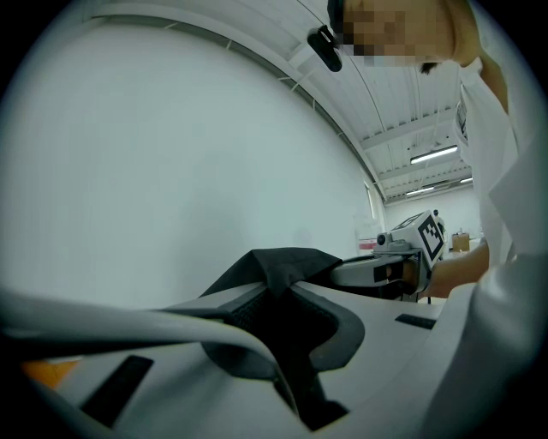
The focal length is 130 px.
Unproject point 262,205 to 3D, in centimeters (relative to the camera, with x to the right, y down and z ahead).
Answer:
(-5.2, -5.5, 52.9)

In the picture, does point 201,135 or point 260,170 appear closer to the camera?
point 201,135

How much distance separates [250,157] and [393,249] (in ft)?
1.88

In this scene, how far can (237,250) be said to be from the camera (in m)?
0.43

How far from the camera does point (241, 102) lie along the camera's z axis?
552 millimetres

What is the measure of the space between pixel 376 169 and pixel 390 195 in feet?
9.86

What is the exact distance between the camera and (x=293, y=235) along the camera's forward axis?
0.61 meters

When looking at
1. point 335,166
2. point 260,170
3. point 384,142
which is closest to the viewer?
point 260,170

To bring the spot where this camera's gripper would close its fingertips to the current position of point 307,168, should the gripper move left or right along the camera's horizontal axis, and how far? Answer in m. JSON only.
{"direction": "right", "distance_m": 0.213}

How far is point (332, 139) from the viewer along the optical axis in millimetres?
1397

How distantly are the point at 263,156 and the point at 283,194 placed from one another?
0.685ft

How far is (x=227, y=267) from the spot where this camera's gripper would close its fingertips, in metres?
0.34

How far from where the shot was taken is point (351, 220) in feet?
3.93

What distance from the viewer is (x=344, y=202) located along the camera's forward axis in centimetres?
116.1

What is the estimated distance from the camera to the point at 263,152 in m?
0.59

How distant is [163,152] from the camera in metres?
0.31

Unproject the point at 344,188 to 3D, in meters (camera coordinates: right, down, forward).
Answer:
(0.732, -0.321, 1.247)

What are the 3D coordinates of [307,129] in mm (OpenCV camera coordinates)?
(288, -790, 988)

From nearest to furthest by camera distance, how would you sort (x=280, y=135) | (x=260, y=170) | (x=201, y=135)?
(x=201, y=135) → (x=260, y=170) → (x=280, y=135)

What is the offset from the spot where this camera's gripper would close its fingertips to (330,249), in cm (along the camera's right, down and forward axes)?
(37.0, 15.2, 71.2)

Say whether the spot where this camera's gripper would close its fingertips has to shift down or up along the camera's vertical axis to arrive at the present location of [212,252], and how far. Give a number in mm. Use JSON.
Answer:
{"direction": "down", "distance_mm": 52}

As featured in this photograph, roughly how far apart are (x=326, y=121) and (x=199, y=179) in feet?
6.15

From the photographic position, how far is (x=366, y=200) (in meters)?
1.99

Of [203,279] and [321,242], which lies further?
[321,242]

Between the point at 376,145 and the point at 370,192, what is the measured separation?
5.670 ft

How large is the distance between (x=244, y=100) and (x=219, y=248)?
781 millimetres

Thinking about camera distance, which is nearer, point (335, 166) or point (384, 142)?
point (335, 166)
